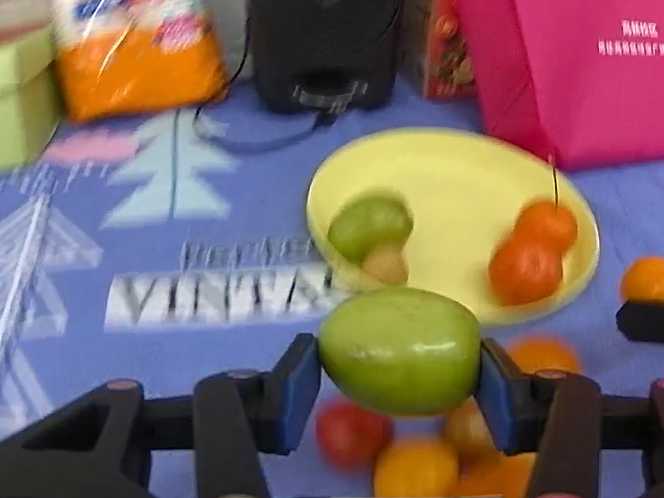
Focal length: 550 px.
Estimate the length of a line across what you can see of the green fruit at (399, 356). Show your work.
True span ≈ 3.5 cm
Edge pixels: (399, 285), (399, 417)
Span in pixels = 417 - 285 = 132 px
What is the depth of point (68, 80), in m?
0.400
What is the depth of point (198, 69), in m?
0.447
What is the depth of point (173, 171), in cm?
38.1
